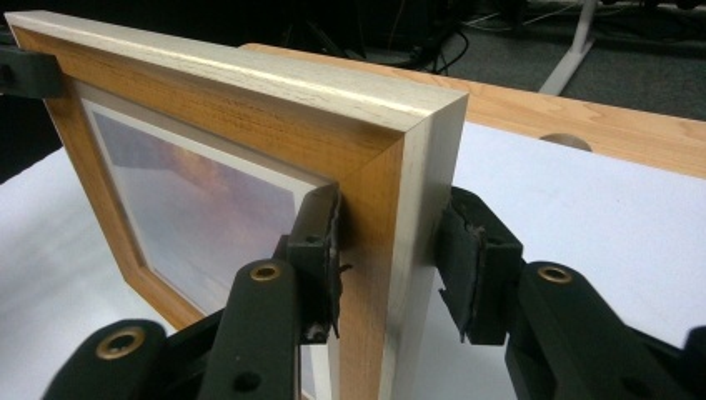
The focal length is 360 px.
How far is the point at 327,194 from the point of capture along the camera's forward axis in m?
0.088

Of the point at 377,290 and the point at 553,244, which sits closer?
the point at 377,290

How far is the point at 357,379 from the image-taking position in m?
0.121

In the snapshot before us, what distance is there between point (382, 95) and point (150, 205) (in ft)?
0.570

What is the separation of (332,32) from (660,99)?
1.255 meters

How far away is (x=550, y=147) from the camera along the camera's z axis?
1.065 feet

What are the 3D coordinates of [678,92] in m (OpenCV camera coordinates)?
(1.138, -0.373, 1.256)

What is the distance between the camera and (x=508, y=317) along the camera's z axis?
7.5 centimetres

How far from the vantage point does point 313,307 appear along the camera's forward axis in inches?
2.90

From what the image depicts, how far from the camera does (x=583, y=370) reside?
4.7cm

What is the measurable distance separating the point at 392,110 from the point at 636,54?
187.4cm

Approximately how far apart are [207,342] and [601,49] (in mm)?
1918

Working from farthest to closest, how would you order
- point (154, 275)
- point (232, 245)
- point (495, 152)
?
point (495, 152), point (154, 275), point (232, 245)

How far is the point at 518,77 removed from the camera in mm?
1467

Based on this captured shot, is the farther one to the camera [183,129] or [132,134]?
[132,134]

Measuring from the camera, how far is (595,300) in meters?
0.060

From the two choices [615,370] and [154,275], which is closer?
[615,370]

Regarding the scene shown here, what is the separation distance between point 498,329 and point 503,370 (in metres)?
0.160

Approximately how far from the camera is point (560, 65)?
1.432 meters

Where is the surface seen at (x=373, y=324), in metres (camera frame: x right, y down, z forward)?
(0.006, 0.034, 0.100)

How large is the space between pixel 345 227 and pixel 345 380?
67 millimetres

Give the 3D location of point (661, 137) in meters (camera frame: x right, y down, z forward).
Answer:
(0.287, -0.057, 0.333)

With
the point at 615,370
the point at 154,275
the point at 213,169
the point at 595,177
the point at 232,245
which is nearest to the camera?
the point at 615,370
